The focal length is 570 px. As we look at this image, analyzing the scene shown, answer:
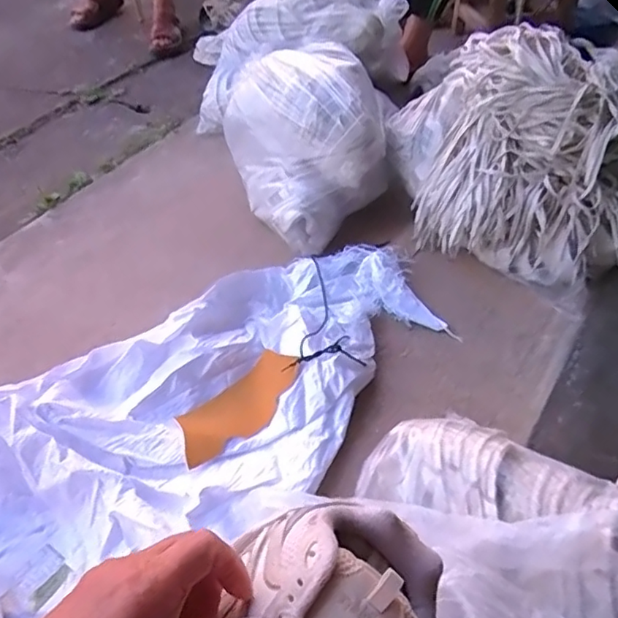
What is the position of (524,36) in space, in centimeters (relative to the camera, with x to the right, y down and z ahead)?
(41.3, -52.1, 112.7)

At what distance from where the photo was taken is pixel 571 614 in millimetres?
615

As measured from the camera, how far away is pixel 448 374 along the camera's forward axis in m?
0.986

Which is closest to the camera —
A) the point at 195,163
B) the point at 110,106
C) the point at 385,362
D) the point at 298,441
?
the point at 298,441

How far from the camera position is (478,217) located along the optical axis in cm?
108.1

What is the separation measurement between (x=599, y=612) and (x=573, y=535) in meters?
0.080

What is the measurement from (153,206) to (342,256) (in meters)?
0.531

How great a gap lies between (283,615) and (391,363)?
2.393ft

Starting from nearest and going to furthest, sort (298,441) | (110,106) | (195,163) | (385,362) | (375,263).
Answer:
(298,441)
(385,362)
(375,263)
(195,163)
(110,106)

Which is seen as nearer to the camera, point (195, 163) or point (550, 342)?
point (550, 342)

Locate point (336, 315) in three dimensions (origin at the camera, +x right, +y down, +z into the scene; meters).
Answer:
(0.051, 0.014, 1.063)

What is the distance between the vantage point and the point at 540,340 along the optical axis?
104.0 cm

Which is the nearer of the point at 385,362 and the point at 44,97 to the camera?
the point at 385,362

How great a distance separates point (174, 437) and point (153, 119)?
4.447 feet

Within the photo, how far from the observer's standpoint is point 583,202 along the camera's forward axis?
1081 mm

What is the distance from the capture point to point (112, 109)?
6.210 feet

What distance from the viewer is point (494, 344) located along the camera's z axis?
102.4cm

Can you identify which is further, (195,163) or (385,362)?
(195,163)

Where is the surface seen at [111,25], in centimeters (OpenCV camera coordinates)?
(-78.5, -112.0, 229.4)

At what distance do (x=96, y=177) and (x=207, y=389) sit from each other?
2.740 feet

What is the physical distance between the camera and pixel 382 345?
1024mm

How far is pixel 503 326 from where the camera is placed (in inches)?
41.49

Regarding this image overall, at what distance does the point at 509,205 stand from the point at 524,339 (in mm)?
247
